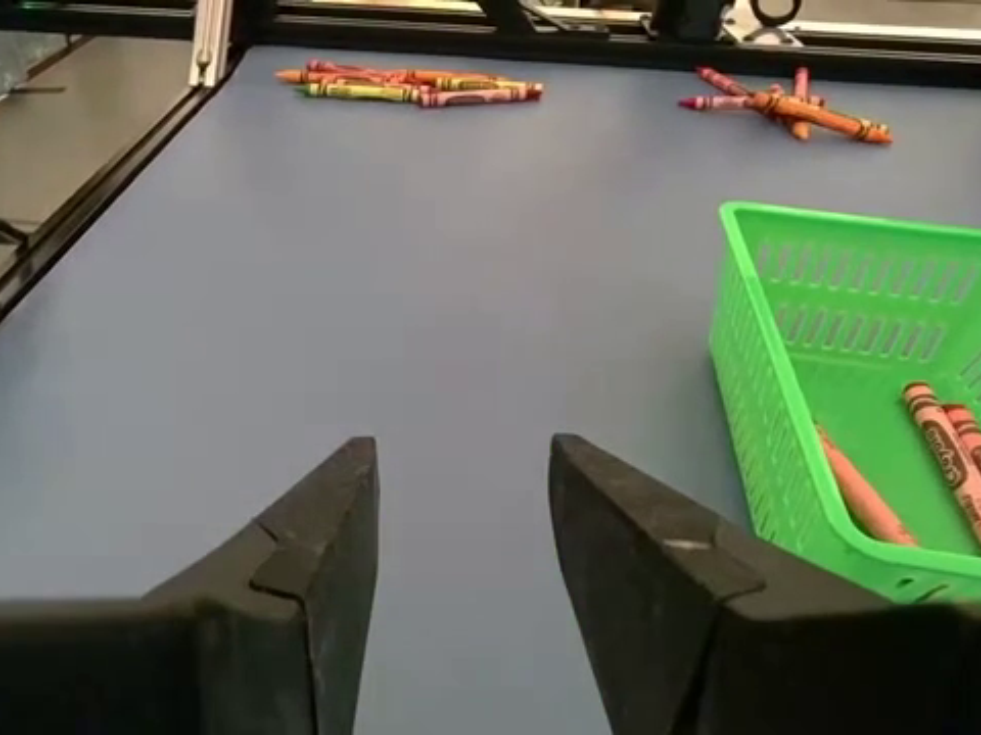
In this image, is the green basket @ (867, 305) less than 90 millimetres from the tips of the fingers? True or false? Answer: false
Estimate the camera's range to the red crayon @ (863, 501). Answer in a sentence. Answer: The camera is 199 millimetres from the red crayon @ (863, 501).
Shift needed to aim at the red crayon @ (863, 501), excluding any forward motion? Answer in a sentence. Answer: Adjust 130 millimetres to the right and 53 millimetres down.
